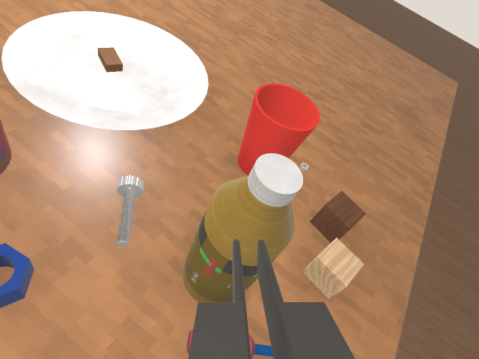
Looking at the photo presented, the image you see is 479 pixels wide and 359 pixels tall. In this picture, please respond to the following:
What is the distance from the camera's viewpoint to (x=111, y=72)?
417 millimetres

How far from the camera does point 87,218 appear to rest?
11.58 inches

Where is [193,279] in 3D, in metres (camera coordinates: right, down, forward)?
(-0.037, 0.080, 0.261)

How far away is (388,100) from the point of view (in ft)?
2.00

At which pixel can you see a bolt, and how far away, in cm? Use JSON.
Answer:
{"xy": [128, 192], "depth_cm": 30.4}

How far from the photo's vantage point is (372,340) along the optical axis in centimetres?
30.6

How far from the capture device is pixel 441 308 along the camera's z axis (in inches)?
51.27

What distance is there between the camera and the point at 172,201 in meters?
0.33

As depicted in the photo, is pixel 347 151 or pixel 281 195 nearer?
pixel 281 195

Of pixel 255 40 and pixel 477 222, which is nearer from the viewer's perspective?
pixel 255 40

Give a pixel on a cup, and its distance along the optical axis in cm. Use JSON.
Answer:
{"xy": [272, 133], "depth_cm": 31.9}

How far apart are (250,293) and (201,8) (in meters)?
0.53

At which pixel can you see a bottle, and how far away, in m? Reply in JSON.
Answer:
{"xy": [245, 223], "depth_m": 0.195}

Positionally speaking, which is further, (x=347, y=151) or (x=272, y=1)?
(x=272, y=1)

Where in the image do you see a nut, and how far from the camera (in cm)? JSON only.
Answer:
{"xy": [304, 165], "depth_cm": 42.4}

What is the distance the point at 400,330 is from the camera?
0.32 m

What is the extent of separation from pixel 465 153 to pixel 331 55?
196.1cm

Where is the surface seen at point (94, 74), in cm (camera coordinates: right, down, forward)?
(-18.2, -13.1, 40.6)

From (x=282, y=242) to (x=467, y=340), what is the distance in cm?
146.2

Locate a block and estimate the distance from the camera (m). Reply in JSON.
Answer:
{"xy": [333, 268], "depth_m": 0.298}

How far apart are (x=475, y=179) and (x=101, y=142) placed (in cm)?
225.6

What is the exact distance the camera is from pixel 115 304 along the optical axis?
0.847 ft

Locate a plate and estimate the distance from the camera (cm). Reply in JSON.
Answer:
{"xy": [81, 81], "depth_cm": 39.2}
